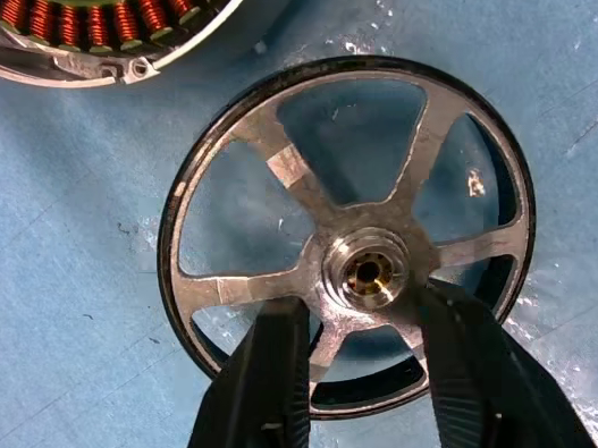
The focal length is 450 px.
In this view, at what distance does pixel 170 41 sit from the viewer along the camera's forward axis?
9.1 centimetres

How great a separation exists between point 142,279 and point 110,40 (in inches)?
2.72

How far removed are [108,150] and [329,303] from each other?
76 mm

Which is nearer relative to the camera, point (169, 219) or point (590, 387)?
point (169, 219)

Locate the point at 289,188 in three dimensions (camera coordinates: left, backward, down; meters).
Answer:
(0.002, -0.090, -0.007)

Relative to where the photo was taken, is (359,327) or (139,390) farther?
(139,390)

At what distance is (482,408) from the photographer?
59mm

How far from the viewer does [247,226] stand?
4.94 inches

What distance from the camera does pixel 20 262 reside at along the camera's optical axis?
0.457 ft

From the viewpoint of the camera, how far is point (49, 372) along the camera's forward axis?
0.491 feet

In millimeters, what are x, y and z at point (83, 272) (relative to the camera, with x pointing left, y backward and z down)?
(65, -137, 15)

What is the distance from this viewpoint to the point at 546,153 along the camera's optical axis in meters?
0.109

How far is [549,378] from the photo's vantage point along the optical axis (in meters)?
0.064

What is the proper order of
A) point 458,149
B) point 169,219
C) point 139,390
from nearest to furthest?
1. point 169,219
2. point 458,149
3. point 139,390

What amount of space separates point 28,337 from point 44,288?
20mm

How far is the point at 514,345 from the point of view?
0.228 ft

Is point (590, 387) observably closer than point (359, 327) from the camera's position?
No

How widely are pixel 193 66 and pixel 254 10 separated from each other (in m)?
0.022

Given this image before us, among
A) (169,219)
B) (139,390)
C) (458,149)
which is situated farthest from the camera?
(139,390)

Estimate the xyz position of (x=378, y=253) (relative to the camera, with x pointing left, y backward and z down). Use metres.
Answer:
(-0.016, -0.091, 0.006)

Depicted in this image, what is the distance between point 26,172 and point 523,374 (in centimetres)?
13.4

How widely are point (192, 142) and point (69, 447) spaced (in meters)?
0.118

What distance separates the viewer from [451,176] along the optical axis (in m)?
0.114
